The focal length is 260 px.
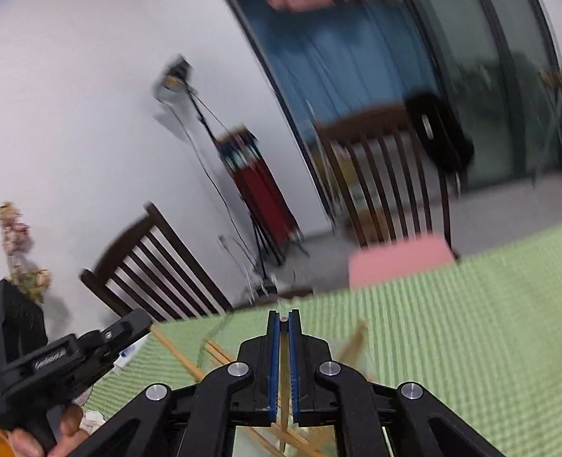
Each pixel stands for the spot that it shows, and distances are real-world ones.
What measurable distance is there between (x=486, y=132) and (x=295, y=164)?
1.551 metres

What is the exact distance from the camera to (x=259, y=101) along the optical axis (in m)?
1.481

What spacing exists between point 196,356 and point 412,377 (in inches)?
15.72

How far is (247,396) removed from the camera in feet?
0.220

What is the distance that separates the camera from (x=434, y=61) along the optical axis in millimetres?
1241

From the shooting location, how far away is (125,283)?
0.714m

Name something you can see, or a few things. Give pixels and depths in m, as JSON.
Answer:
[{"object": "green checked tablecloth", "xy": [478, 330], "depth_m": 0.267}, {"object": "pink box", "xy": [401, 258], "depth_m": 0.808}]

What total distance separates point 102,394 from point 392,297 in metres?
0.710

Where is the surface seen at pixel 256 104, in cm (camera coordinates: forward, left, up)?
(148.7, 14.8, 76.4)

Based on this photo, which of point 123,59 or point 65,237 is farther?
point 123,59

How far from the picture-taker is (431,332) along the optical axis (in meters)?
0.308

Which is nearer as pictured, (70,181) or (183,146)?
(70,181)

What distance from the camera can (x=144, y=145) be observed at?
1191mm

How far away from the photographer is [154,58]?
1254mm

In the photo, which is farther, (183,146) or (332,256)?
(332,256)

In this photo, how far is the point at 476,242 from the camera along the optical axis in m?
1.284

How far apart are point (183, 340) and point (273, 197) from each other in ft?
3.782

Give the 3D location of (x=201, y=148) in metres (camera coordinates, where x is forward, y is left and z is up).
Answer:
(1.521, 0.487, 0.496)
